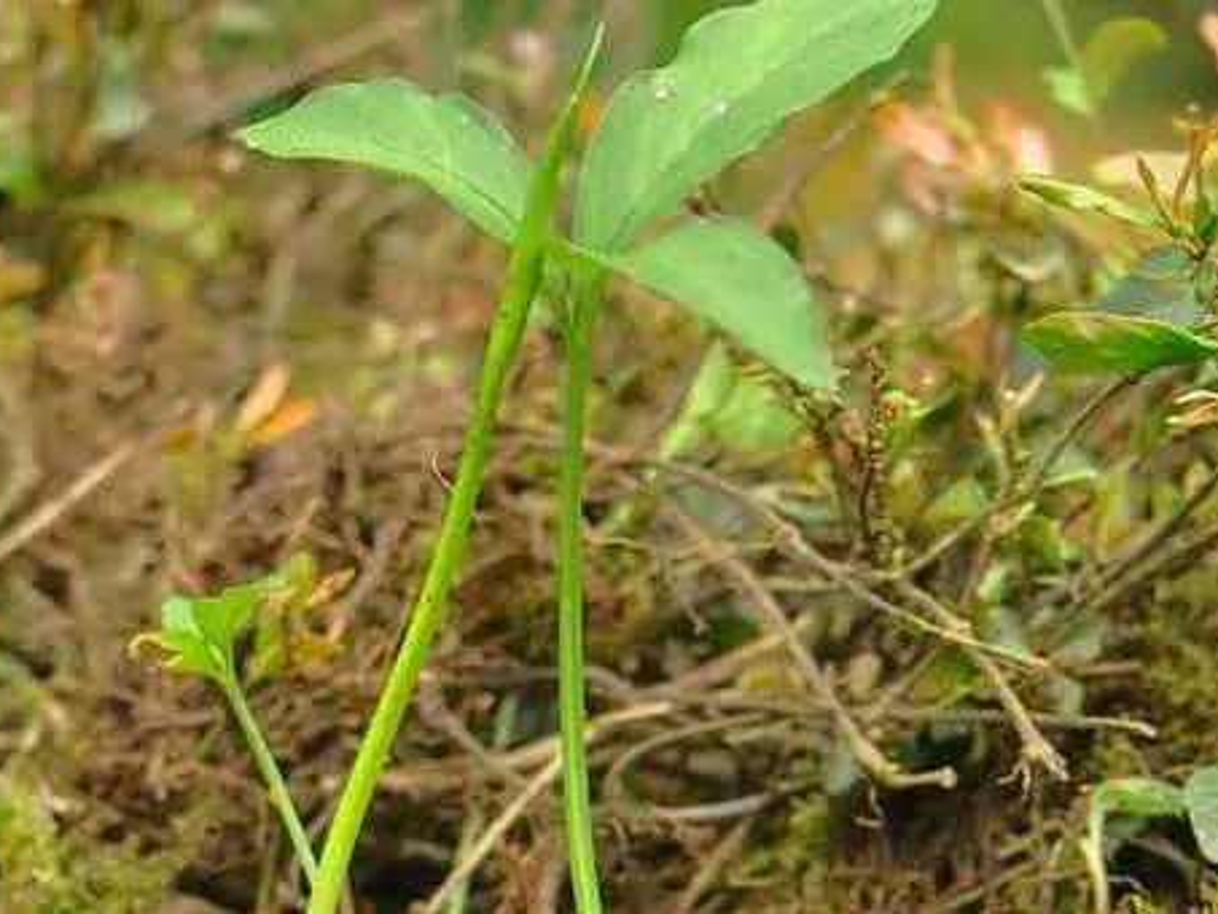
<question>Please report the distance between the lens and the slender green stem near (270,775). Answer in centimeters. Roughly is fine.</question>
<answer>64</answer>
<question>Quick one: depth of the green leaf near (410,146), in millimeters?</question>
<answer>588</answer>
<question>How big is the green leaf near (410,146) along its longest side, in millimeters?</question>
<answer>46</answer>
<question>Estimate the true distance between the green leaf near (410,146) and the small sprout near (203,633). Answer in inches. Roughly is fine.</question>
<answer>4</answer>
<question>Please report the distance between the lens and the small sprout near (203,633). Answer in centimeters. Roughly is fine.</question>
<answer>64</answer>
